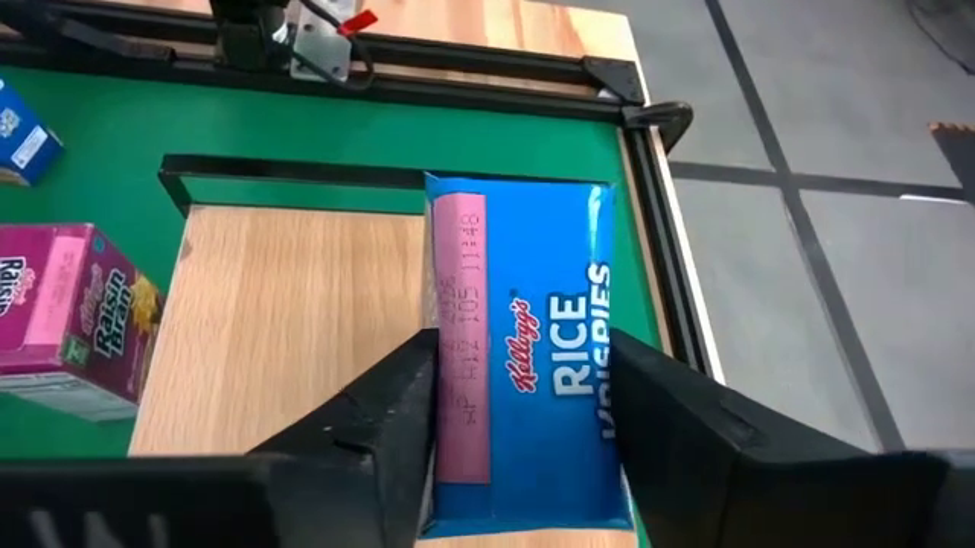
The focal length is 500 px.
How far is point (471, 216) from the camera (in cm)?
9.6
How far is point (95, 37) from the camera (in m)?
0.413
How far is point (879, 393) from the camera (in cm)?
139.3
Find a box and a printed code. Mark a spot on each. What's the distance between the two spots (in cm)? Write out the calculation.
Box: at (69, 317), depth ≈ 22.3 cm
Printed code: at (456, 379), depth ≈ 9.1 cm
Difference across the image ≈ 18.3 cm
Depth difference = 22.3 - 9.1 = 13.2 cm
Total distance = sqrt(difference across the image^2 + depth difference^2) = sqrt(18.3^2 + 13.2^2) = 22.6 cm
